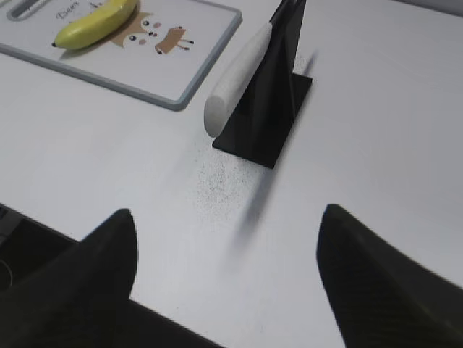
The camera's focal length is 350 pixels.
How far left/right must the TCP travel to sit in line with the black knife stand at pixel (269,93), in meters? That's 0.05 meters right.
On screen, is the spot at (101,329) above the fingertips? No.
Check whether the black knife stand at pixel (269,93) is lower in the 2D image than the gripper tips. No.
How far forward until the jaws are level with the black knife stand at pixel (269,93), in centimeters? Approx. 28 centimeters.
